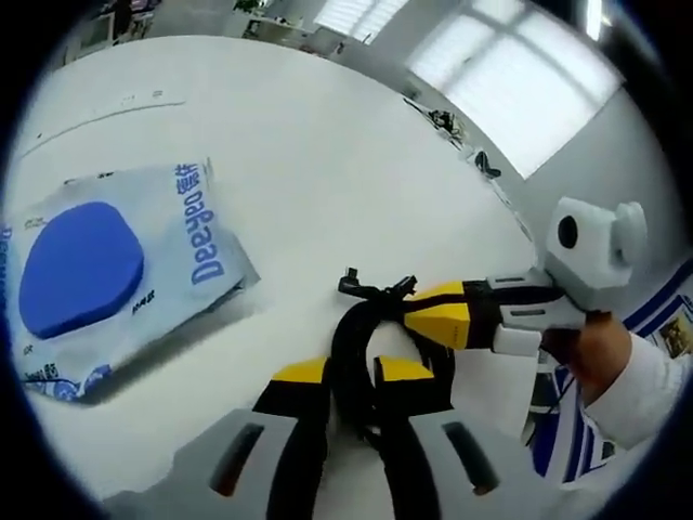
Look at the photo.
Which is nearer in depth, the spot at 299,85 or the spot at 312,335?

the spot at 312,335

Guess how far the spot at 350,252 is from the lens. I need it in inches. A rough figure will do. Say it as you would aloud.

seven inches

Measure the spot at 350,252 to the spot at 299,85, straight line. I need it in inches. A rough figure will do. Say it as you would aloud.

fourteen inches

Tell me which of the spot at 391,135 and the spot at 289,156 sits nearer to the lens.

the spot at 289,156

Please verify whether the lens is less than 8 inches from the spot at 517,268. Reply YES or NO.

NO

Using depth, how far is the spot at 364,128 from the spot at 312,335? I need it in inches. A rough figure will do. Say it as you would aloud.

fourteen inches

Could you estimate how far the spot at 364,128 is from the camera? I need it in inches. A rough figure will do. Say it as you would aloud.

fourteen inches

